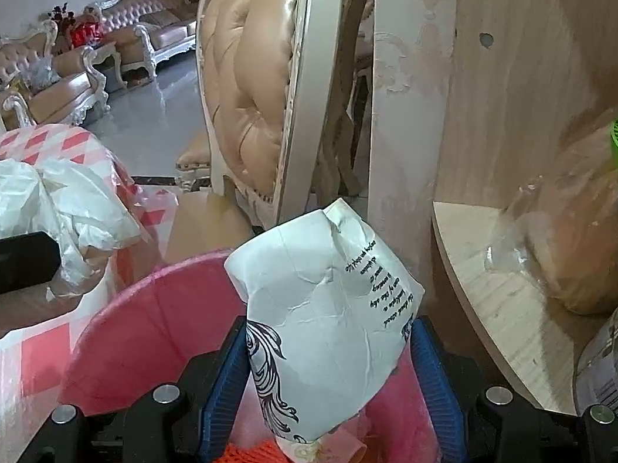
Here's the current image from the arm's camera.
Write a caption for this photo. A gripper holds crumpled printed paper above a pink bin in a furnished room.
Which is nearest the camera out of the bag @ [30, 207] and the bagged loaf @ [581, 237]? The bag.
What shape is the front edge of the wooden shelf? Curved
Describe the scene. A gripper with blue pads holds a crumpled white paper item with black print over an open pink bin. A table with a red and white checked cover is on the left, and a wooden shelf holding a plastic bag is on the right. Behind them are a tufted tan chair and ornate sofas on a shiny floor.
Set the gripper width for the crushed white paper cup @ [329, 319]: how wide is it? 6.1 cm.
